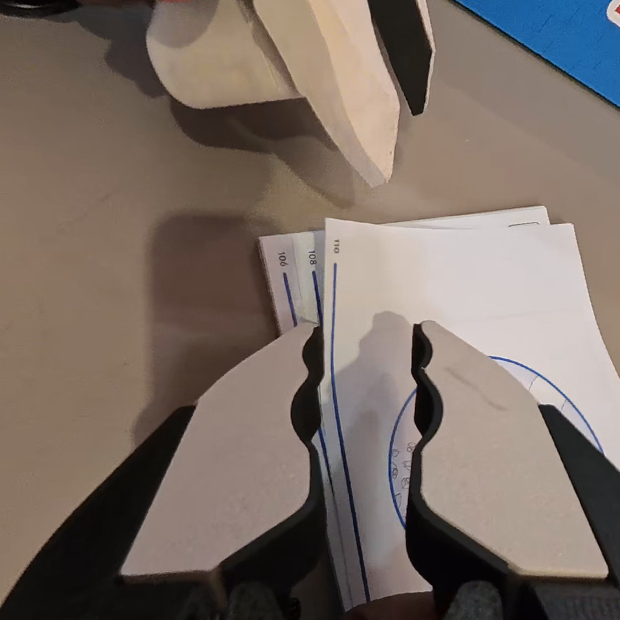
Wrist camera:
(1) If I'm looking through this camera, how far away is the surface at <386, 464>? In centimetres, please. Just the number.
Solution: 15.0
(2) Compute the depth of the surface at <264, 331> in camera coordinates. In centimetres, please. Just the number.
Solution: 16.1
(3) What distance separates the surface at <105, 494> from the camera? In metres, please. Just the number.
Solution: 0.077
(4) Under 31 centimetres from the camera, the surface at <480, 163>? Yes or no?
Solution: Yes.
